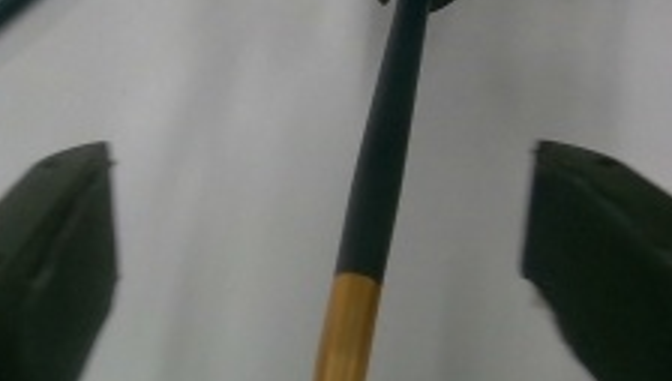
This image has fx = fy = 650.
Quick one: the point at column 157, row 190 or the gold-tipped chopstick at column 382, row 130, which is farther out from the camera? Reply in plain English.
The point at column 157, row 190 is farther.

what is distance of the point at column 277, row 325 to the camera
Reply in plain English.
That's 17.8cm.

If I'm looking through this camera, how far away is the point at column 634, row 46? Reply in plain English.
I'd estimate 21.4cm.

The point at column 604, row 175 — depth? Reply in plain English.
About 9.0cm.

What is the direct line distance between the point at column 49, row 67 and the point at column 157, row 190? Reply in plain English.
4.5cm or so.

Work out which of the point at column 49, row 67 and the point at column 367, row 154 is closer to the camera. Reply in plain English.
The point at column 367, row 154, I think.

